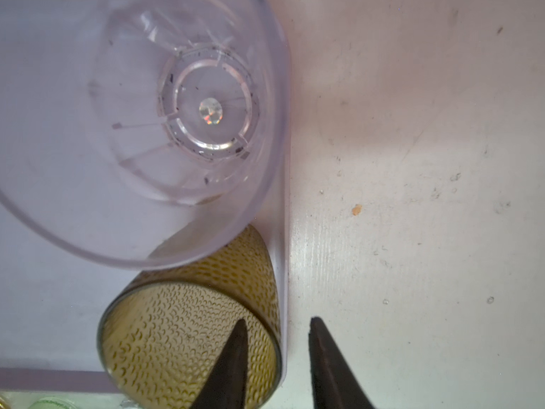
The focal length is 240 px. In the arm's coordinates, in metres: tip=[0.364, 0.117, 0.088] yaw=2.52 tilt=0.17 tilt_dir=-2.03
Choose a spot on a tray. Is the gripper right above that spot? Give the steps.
Tray: pixel (5, 278)
Where the gripper would land: (279, 332)
Error right in the image: about -0.214 m
Error up in the image: about -0.035 m, ignoring height (the point only appears above the landing spot because of the viewpoint)
Image right, in the arm's axes = (cos(yaw), sin(yaw)) = (cos(2.52), sin(2.52)) = (-0.813, 0.582)
Image up, in the arm's axes = (-sin(yaw), cos(yaw)) = (-0.582, -0.813)
Move = error right * image right + error up * image up = -0.214 * (-0.813, 0.582) + (-0.035) * (-0.582, -0.813) = (0.194, -0.096) m
New position = tip + move = (0.364, 0.117) + (0.194, -0.096) = (0.558, 0.021) m
Distance to move = sqrt(0.194^2 + (-0.096)^2) = 0.216 m
Lined up (within 0.02 m)? 0.216 >= 0.02, so no
